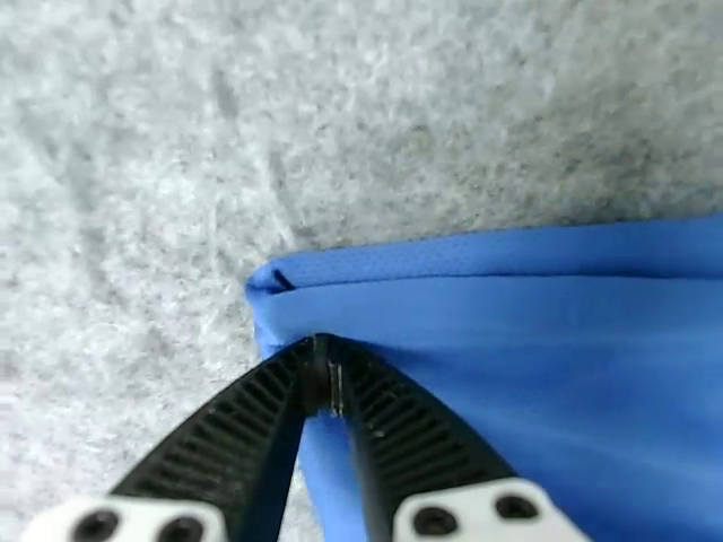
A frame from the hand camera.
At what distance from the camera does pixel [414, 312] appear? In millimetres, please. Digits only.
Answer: 111
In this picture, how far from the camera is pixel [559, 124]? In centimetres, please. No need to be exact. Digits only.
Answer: 10
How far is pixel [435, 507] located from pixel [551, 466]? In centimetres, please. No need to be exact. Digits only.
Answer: 7
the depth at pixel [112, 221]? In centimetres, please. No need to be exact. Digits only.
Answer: 11
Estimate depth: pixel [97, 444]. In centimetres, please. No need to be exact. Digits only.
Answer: 15
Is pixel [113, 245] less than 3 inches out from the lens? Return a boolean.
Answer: False
